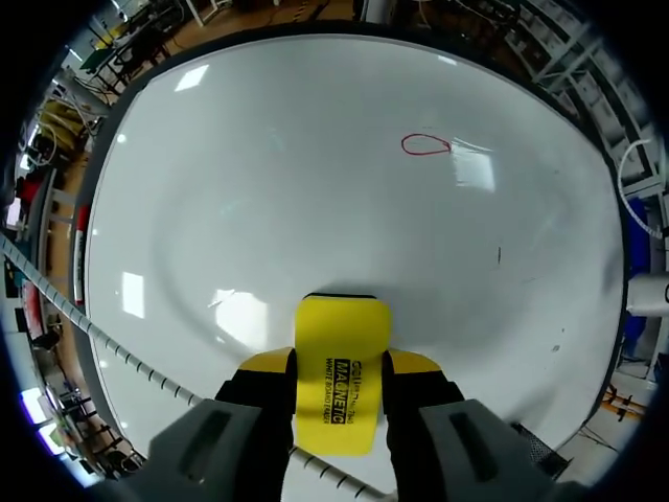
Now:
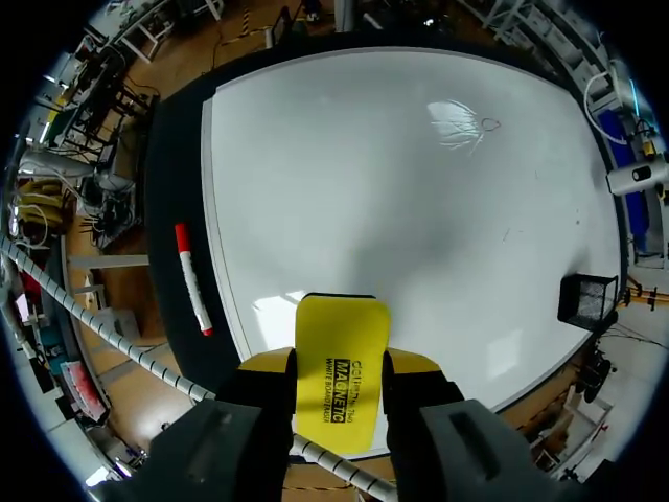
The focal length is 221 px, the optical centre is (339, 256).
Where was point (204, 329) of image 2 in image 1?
[76, 300]
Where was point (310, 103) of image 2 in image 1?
[182, 105]
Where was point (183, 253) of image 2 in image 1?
[78, 232]
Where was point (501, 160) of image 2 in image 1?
[415, 212]
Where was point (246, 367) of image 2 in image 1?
on the gripper
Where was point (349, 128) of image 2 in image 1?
[188, 138]
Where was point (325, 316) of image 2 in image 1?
moved
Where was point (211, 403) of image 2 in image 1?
on the gripper
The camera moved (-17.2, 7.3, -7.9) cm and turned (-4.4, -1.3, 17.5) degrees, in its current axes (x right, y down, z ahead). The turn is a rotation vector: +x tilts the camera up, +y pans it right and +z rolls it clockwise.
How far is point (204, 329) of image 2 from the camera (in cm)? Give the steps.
In image 1: (76, 300)
Lens distortion: too large to triangulate
Depth ~ 22.1 cm
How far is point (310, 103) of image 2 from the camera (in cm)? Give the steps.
In image 1: (182, 105)
Lens distortion: too large to triangulate
Depth ~ 22.0 cm
